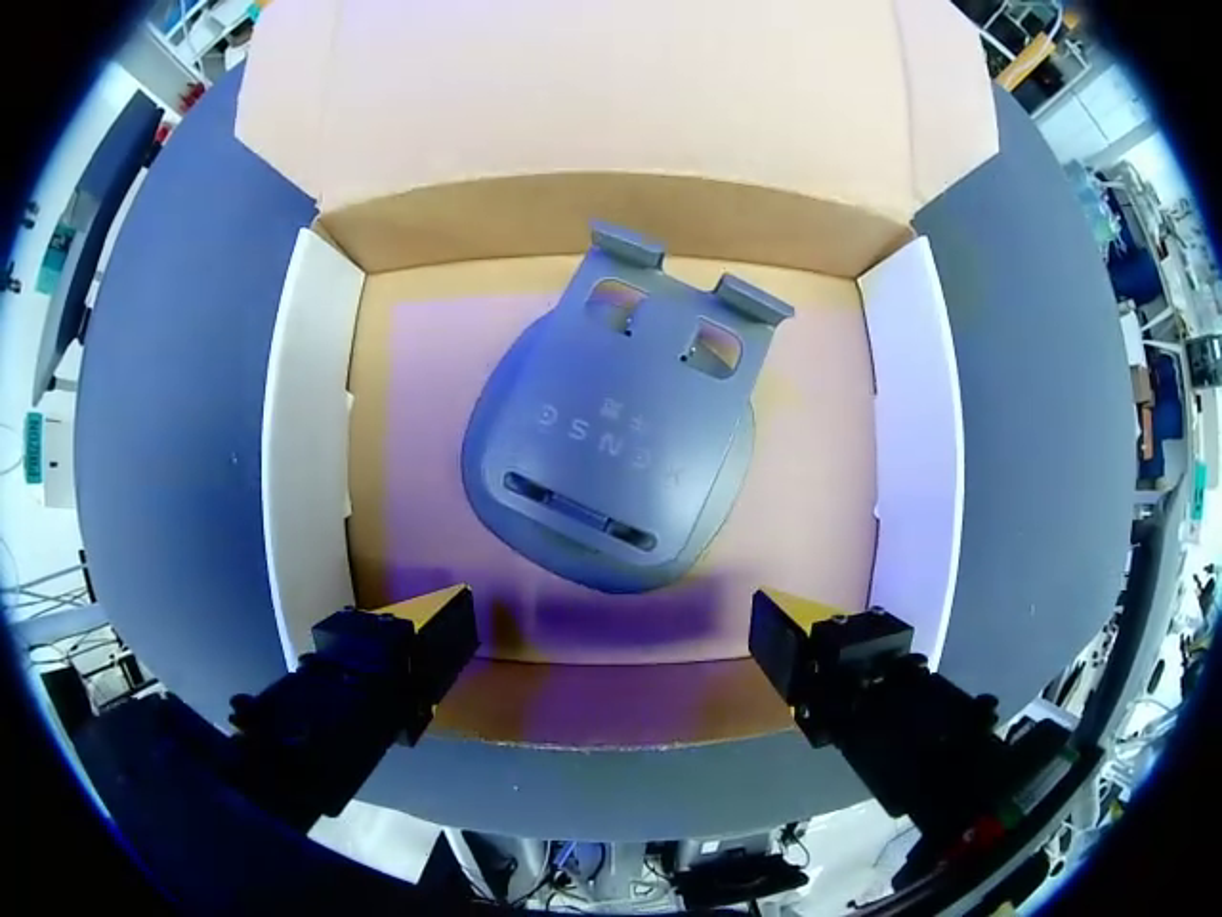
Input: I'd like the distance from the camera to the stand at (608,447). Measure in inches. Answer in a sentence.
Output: Along the camera's viewing axis, the stand at (608,447) is 3.9 inches out.
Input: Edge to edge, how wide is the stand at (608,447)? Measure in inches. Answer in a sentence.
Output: Edge to edge, the stand at (608,447) spans 3.1 inches.
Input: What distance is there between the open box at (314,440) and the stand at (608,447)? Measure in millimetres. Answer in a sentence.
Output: From the open box at (314,440) to the stand at (608,447) it is 97 millimetres.
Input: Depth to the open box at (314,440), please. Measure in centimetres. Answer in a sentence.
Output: The open box at (314,440) lies at roughly 10.5 centimetres from the camera.
